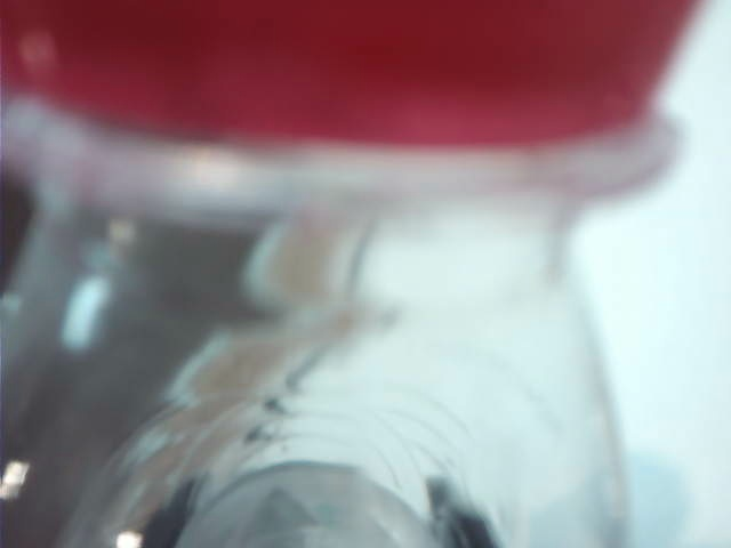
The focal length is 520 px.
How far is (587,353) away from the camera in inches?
9.06

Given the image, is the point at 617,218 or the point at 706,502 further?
the point at 617,218

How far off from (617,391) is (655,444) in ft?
0.082

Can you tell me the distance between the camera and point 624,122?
0.799 ft

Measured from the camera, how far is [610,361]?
0.224 meters

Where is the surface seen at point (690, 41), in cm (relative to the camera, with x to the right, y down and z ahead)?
(15.1, -11.2, 24.9)

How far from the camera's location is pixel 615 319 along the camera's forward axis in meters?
0.230

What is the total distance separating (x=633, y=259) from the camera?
0.233 m

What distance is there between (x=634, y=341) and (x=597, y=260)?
4.3cm

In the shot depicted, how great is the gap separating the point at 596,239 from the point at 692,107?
0.072 m

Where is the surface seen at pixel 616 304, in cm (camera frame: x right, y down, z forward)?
(10.7, 1.3, 23.2)

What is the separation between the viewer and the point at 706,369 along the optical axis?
19.8 cm

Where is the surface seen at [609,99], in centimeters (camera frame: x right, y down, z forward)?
(11.0, -8.2, 24.4)

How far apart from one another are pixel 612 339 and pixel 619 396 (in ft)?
0.081

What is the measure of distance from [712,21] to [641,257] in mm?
121

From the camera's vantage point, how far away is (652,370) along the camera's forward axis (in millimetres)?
211

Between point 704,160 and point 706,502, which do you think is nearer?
point 706,502

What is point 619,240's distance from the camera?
9.50 inches

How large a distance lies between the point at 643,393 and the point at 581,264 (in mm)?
67

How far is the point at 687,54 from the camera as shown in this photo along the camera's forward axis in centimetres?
24.9
